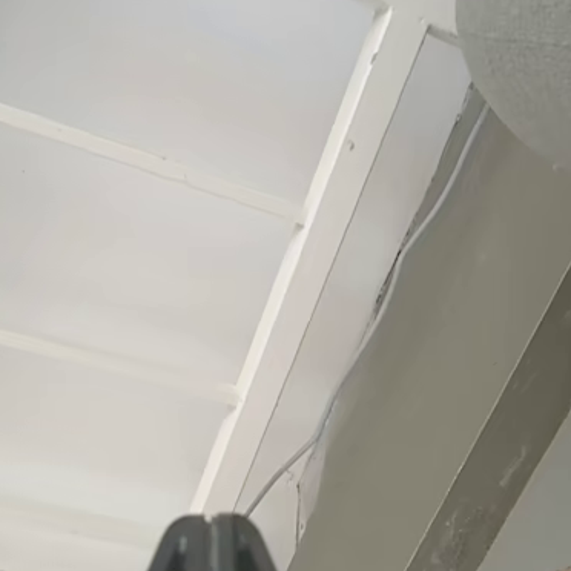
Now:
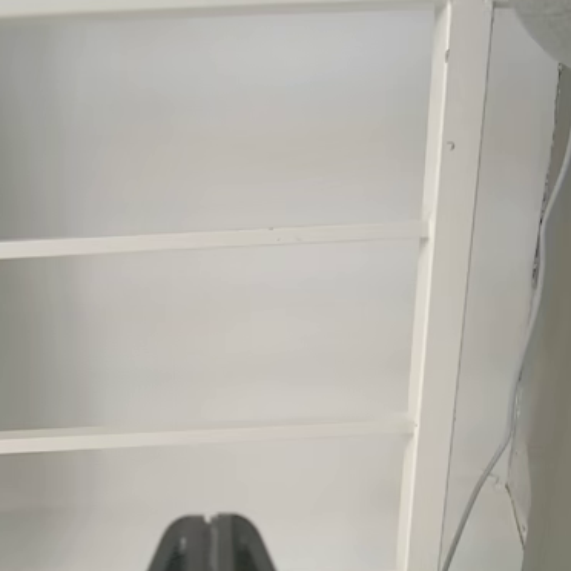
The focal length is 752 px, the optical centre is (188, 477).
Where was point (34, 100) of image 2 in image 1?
out of view
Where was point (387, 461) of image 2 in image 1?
[202, 427]
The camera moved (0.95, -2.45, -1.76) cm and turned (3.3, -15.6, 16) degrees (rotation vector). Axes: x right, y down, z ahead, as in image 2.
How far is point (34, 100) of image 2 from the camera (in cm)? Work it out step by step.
In image 1: out of view, so can't triangulate
Estimated depth ~ 77.7 cm
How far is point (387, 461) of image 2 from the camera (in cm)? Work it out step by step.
In image 1: (202, 427)
Lens distortion: small
Corrected for the turn = (202, 427) rotated by (-3.3, 15.6, -16) degrees = (401, 438)
Shift in y = 438 - 461 = -23 px
Pixels from centre = 438 - 477 = -39 px
Depth = (focal length * move down - pixels from centre * move ahead) / shift = (752 * (-2.45) - (-39) * (-1.76)) / (-23) = (-1842.4 - 68.64) / (-23) = -1911.04 / (-23) = 83.1 cm
